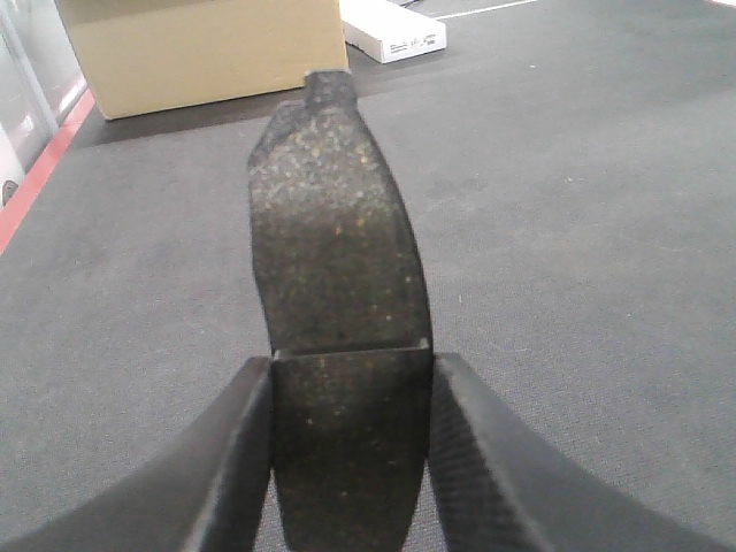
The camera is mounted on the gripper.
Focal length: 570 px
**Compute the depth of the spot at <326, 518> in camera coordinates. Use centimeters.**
It's about 13.7 centimeters away.

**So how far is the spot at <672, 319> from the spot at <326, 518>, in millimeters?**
Close to 377 millimeters.

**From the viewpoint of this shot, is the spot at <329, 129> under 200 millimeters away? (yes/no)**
Yes.

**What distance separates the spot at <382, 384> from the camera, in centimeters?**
12.3 centimeters.

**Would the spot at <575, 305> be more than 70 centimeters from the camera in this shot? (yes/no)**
No.

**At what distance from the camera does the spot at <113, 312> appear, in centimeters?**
Looks like 52.8 centimeters.

